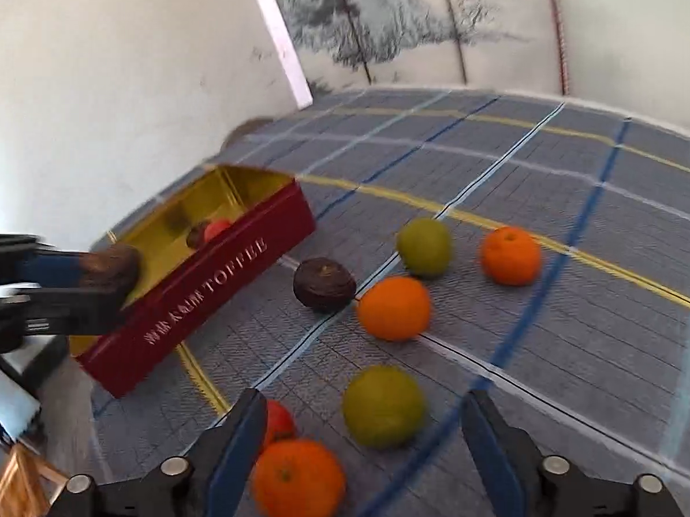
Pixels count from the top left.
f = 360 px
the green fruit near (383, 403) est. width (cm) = 3.5
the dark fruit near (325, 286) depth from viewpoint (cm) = 21.3
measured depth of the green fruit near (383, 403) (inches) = 5.6
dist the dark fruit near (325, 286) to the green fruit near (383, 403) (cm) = 9.4
